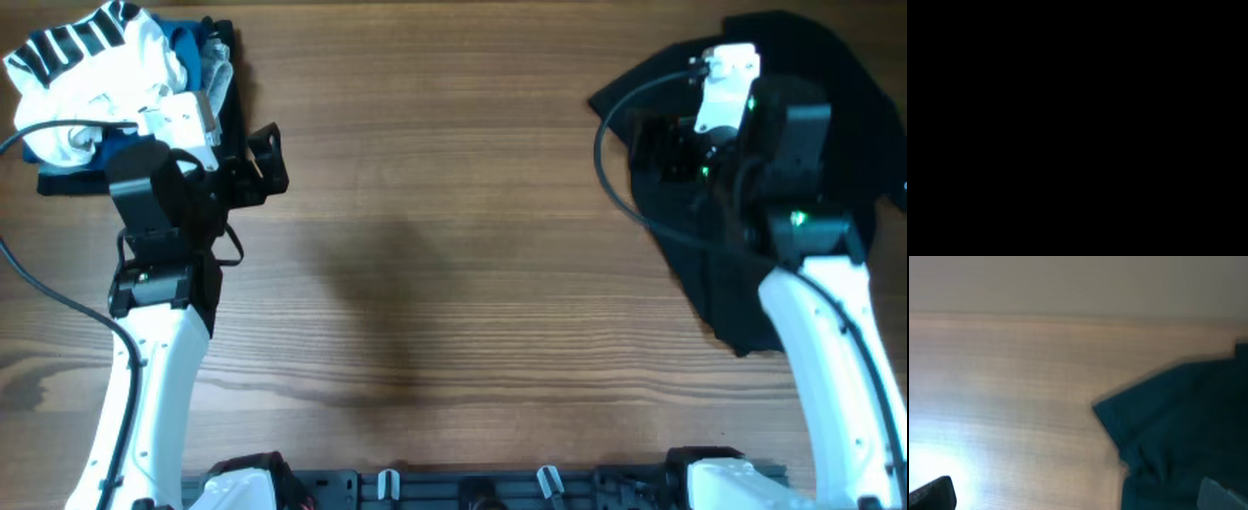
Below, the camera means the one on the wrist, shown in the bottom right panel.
Query: In order to align with the black shirt at (1226, 413), should the arm translate left or right?
Result: Right.
Query: In this picture, how far from the camera is the black shirt at (1226, 413)? Round it.
Result: 0.36 m.
